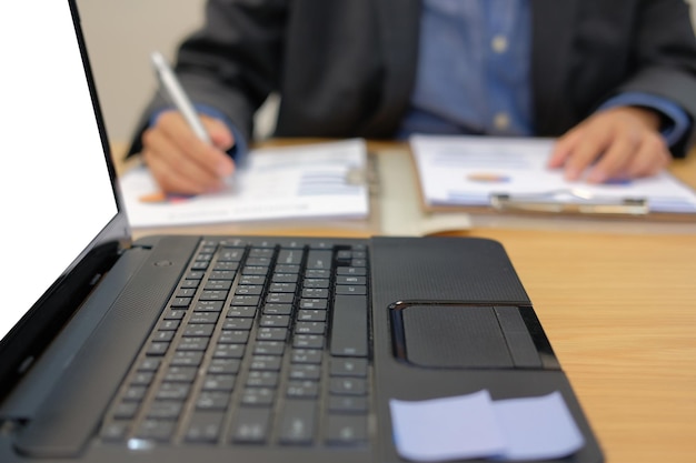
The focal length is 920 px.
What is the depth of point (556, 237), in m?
0.712
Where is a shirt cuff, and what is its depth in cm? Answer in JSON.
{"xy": [218, 114], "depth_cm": 88.0}
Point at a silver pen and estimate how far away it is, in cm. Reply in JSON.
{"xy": [178, 96], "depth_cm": 82.3}
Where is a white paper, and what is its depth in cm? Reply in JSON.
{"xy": [266, 188], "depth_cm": 78.7}
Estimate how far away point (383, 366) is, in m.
0.532
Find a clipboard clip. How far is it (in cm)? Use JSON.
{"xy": [569, 203], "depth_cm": 73.6}
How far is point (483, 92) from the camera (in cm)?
98.3
